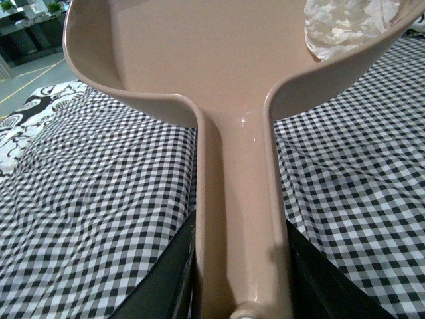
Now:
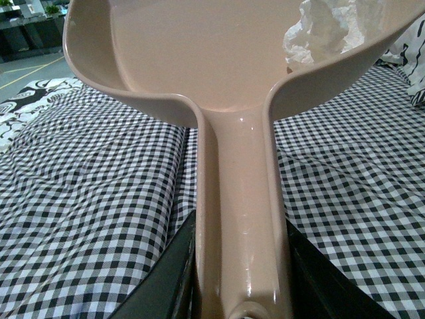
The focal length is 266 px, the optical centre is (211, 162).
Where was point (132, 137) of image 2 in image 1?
[137, 152]
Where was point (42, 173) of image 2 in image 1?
[44, 205]
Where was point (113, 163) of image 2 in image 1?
[118, 187]
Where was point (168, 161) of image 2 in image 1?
[178, 180]
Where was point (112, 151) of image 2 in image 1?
[116, 173]
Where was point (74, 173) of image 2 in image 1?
[77, 204]
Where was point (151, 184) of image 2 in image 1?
[159, 215]
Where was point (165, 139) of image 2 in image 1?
[173, 153]
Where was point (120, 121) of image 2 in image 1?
[124, 134]
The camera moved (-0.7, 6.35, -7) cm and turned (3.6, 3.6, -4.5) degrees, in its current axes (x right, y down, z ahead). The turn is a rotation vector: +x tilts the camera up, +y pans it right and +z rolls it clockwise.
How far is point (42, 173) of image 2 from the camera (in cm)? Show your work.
Match in image 1: (44, 205)
Lens distortion: small
With the camera's turn undone = (44, 205) rotated by (-3.6, -3.6, 4.5) degrees = (14, 210)
Disparity in y = 210 - 173 = 37 px
Pixels from centre = 210 - 162 = 48 px
Depth = (focal length * move down - pixels from centre * move ahead) / disparity = (266 * 6.35 - 48 * (-7)) / 37 = (1689.1 - (-336)) / 37 = 2025.1 / 37 = 54.7 cm
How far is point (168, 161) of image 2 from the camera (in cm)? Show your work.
Match in image 1: (178, 180)
Lens distortion: small
With the camera's turn undone = (178, 180) rotated by (-3.6, -3.6, 4.5) degrees = (159, 194)
Disparity in y = 194 - 161 = 33 px
Pixels from centre = 194 - 162 = 32 px
Depth = (focal length * move down - pixels from centre * move ahead) / disparity = (266 * 6.35 - 32 * (-7)) / 33 = (1689.1 - (-224)) / 33 = 1913.1 / 33 = 58.0 cm
